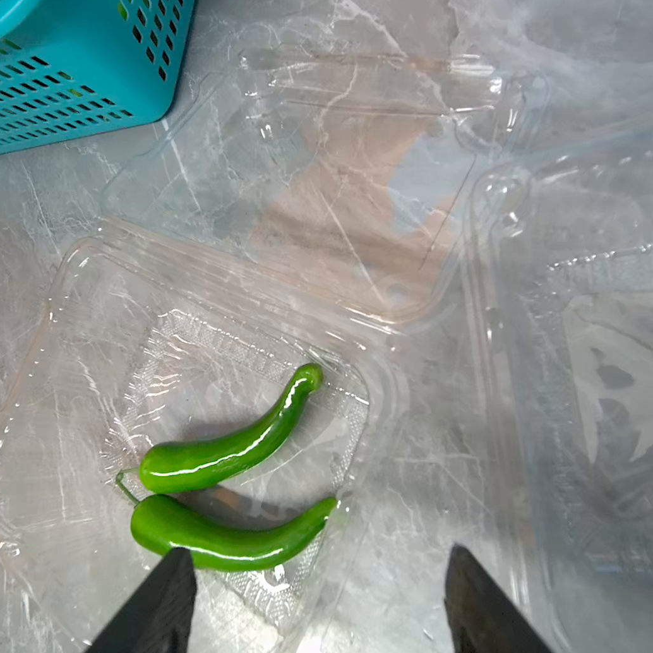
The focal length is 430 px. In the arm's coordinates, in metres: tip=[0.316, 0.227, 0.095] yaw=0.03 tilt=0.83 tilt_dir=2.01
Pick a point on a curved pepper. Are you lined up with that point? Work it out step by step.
Curved pepper: pixel (228, 448)
Spot straight below the gripper: (405, 524)
Error right in the picture ≈ -0.076 m
Error up in the picture ≈ 0.027 m
Picture right, in the arm's axes = (cos(yaw), sin(yaw)) = (cos(0.03), sin(0.03)) = (1.000, 0.030)
Picture up, in the arm's axes = (-sin(yaw), cos(yaw)) = (-0.030, 1.000)
Move = error right × picture right + error up × picture up = -0.076 × (1.000, 0.030) + 0.027 × (-0.030, 1.000) = (-0.077, 0.025) m
New position = tip + move = (0.316, 0.227) + (-0.077, 0.025) = (0.239, 0.252) m
Length of the move = √((-0.077)² + 0.025²) = 0.081 m
Lined up (within 0.02 m)? 0.081 ≥ 0.02, so no
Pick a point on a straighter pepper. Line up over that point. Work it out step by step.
Straighter pepper: pixel (228, 542)
Spot straight below the gripper: (405, 524)
Error right in the picture ≈ -0.075 m
Error up in the picture ≈ -0.010 m
Picture right, in the arm's axes = (cos(yaw), sin(yaw)) = (cos(0.03), sin(0.03)) = (1.000, 0.030)
Picture up, in the arm's axes = (-sin(yaw), cos(yaw)) = (-0.030, 1.000)
Move = error right × picture right + error up × picture up = -0.075 × (1.000, 0.030) + (-0.010) × (-0.030, 1.000) = (-0.075, -0.012) m
New position = tip + move = (0.316, 0.227) + (-0.075, -0.012) = (0.241, 0.215) m
Length of the move = √((-0.075)² + (-0.012)²) = 0.076 m
Lined up to begin with (within 0.02 m)? 0.076 ≥ 0.02, so no
